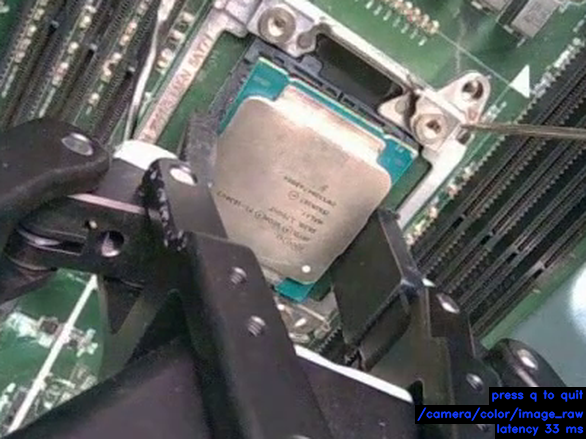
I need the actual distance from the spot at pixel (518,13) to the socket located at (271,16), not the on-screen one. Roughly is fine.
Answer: Roughly 0.06 m.
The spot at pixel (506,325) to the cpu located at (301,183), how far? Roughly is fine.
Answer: Roughly 0.09 m.
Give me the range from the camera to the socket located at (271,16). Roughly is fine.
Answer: Roughly 0.14 m.
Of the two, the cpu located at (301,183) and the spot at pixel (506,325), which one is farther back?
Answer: The spot at pixel (506,325).
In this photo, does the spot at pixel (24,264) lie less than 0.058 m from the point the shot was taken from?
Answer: Nope.
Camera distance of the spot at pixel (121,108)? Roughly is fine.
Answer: Roughly 0.15 m.
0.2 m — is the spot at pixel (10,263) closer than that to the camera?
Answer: Yep.
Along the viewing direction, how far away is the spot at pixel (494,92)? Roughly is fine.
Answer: Roughly 0.15 m.
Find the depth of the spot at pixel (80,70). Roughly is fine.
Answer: Roughly 0.14 m.
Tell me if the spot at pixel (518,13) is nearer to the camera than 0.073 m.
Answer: Nope.
